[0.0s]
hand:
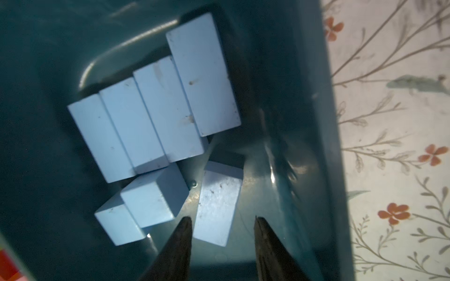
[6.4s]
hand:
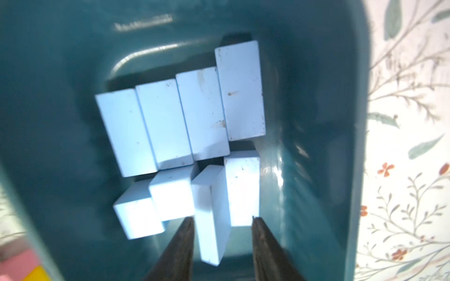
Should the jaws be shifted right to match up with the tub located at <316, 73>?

Yes.

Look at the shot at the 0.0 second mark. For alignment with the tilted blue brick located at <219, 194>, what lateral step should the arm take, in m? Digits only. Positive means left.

0.003

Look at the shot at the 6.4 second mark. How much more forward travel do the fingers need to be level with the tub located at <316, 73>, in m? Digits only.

0.024

